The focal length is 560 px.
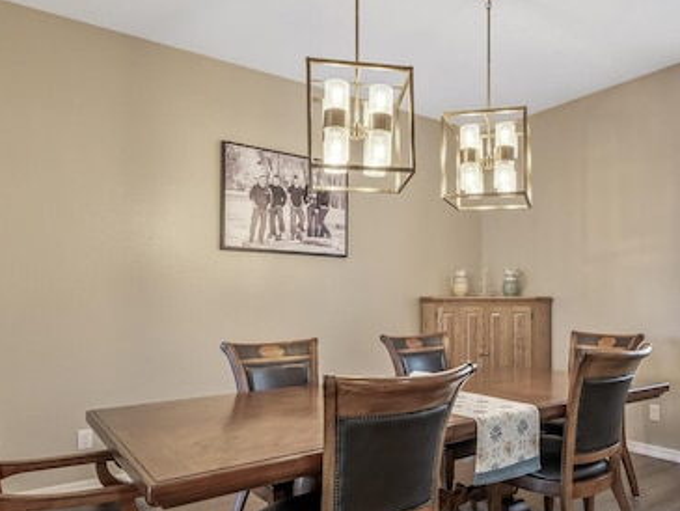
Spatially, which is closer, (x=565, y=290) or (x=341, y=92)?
(x=341, y=92)

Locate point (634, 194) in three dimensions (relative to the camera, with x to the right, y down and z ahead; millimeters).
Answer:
(2237, -461, 4034)

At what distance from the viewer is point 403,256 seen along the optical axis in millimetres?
4880

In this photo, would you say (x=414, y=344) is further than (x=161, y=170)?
No

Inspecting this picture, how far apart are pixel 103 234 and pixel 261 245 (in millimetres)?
1012

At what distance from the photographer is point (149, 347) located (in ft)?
12.3

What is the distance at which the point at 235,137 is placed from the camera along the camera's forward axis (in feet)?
13.6

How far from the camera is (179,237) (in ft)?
12.8

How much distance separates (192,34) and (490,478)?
3.18 m

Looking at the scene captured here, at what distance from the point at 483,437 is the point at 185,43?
10.4ft

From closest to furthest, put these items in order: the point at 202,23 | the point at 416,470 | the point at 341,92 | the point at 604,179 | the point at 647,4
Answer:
the point at 416,470 → the point at 341,92 → the point at 647,4 → the point at 202,23 → the point at 604,179

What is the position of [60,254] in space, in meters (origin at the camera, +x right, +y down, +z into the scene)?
(-1.60, 0.01, 3.53)

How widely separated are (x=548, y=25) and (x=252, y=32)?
5.99 ft

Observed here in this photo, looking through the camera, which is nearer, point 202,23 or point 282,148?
point 202,23

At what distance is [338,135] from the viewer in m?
2.41

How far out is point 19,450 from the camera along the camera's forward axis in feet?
11.0

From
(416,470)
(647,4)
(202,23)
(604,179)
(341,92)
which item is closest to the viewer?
(416,470)

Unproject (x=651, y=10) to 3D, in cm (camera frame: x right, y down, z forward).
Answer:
(179, -140, 313)

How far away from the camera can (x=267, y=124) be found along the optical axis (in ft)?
14.1

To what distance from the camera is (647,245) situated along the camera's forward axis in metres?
3.92

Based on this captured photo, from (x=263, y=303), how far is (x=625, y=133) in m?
3.03

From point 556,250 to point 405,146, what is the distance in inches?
62.1

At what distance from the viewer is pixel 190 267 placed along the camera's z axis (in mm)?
3910
